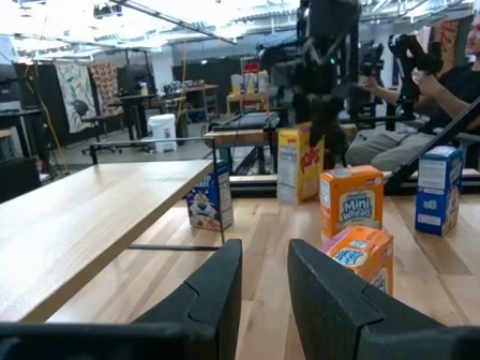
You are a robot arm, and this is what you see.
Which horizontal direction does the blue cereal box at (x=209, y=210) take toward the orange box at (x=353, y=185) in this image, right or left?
right

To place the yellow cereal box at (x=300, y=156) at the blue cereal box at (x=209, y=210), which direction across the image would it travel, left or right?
left

